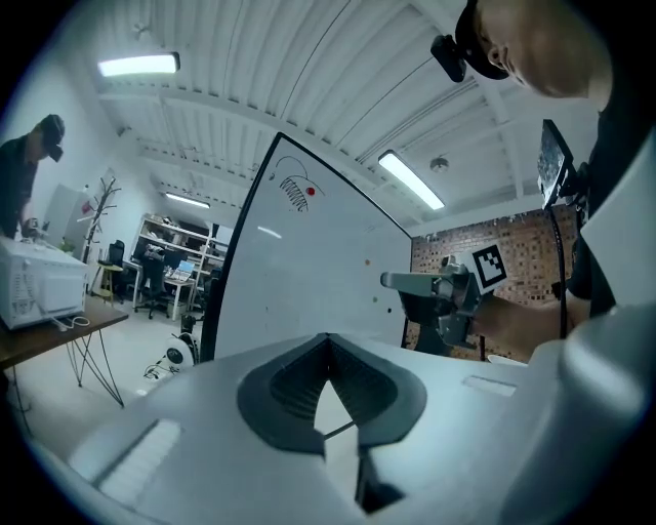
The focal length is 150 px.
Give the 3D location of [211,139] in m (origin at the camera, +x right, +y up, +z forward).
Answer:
(-1.765, 1.829, 1.650)

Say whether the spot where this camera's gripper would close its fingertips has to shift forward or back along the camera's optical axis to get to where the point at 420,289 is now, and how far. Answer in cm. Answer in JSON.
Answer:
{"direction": "forward", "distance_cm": 9.0}

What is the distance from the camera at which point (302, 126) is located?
147.5cm

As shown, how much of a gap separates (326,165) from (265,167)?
287mm

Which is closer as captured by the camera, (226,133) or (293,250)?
(293,250)

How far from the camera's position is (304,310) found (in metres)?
0.533

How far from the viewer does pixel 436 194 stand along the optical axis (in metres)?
1.608

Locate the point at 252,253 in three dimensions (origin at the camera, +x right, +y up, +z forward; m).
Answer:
(-0.223, 0.021, 0.430)

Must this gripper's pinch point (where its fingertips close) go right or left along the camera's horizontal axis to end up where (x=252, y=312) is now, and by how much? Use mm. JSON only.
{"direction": "left", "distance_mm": 232}

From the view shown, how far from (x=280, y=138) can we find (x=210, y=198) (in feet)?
13.702

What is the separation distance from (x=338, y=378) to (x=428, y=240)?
303.9 centimetres

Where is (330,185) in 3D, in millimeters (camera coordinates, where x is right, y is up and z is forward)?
(9, 333, 642)

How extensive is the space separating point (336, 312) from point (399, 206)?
7.784ft

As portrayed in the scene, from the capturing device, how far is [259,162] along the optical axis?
2141 millimetres

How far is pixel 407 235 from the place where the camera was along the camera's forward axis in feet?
3.744

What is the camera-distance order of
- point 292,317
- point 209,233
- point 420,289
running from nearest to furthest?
1. point 420,289
2. point 292,317
3. point 209,233

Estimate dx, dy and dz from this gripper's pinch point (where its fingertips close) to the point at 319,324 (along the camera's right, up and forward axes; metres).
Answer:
(-0.043, -0.191, 0.457)

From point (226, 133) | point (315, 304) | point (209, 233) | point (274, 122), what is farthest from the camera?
point (209, 233)

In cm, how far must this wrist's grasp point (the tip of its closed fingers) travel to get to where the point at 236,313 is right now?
39.9

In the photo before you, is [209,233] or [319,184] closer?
[319,184]

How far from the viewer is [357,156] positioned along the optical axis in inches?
71.32

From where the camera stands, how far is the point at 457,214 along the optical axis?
2.102 meters

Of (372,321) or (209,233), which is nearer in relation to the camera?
(372,321)

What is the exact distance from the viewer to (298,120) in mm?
1403

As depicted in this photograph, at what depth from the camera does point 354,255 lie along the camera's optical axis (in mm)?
714

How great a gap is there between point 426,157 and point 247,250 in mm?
2216

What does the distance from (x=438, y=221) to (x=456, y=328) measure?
2956 mm
